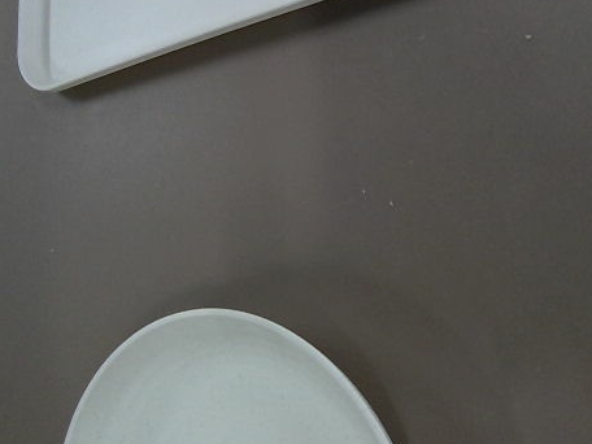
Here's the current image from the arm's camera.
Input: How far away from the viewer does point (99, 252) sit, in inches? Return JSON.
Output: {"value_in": 14.1}
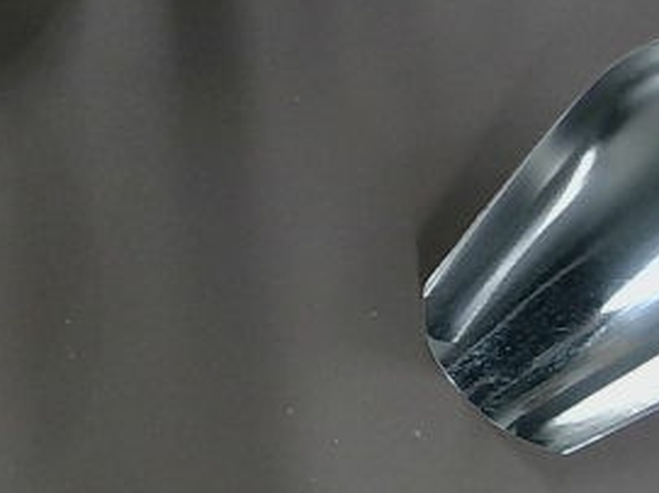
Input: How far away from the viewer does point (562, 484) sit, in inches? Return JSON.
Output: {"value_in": 14.7}
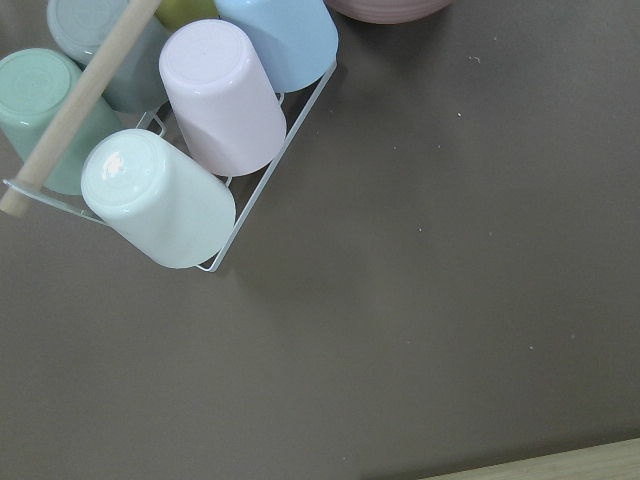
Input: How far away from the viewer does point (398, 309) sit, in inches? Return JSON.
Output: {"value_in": 15.8}
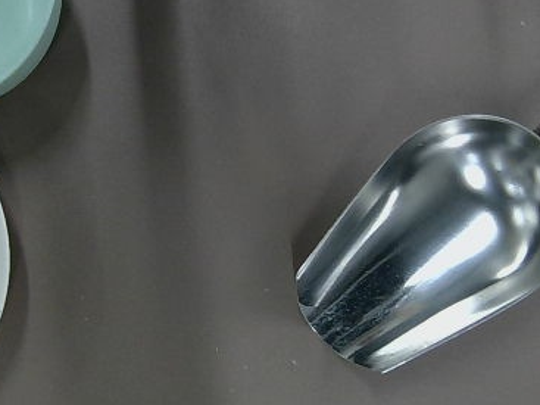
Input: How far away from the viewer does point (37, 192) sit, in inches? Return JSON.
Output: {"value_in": 15.3}
